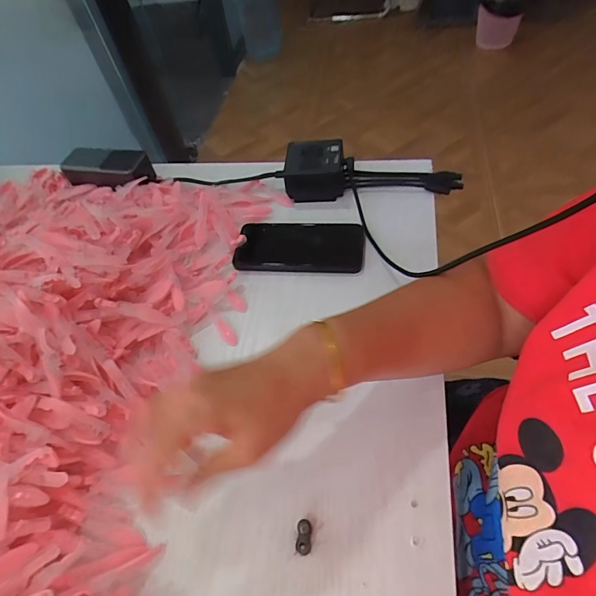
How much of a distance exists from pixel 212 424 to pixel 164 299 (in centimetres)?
24.6

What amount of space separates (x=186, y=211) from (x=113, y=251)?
0.12 m

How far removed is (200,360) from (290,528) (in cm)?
19.0

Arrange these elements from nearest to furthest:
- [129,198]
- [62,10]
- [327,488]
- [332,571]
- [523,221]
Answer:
[332,571], [327,488], [129,198], [62,10], [523,221]

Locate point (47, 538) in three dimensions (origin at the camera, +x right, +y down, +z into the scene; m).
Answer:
(-0.199, 0.191, 0.314)

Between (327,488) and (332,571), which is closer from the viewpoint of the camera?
(332,571)

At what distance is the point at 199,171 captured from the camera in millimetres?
652

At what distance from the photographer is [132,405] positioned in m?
0.37

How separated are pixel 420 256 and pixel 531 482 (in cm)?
28.8

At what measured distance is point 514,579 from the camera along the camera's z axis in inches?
9.84

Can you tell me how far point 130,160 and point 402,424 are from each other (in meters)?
0.54

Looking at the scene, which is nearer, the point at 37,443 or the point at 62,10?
the point at 37,443

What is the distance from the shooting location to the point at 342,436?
0.36 meters

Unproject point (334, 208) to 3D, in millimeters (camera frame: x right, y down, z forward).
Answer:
(50, -123, 544)

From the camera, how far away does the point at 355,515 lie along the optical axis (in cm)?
32.1

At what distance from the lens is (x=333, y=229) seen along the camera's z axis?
1.677 ft

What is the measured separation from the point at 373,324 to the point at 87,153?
0.55m

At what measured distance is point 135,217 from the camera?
0.50 meters

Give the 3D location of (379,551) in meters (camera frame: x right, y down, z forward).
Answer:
(0.063, 0.196, 0.305)

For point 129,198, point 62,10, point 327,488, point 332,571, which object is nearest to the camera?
point 332,571

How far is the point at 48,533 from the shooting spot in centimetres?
31.6

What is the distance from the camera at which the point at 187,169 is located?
25.43 inches

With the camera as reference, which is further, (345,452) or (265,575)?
(345,452)
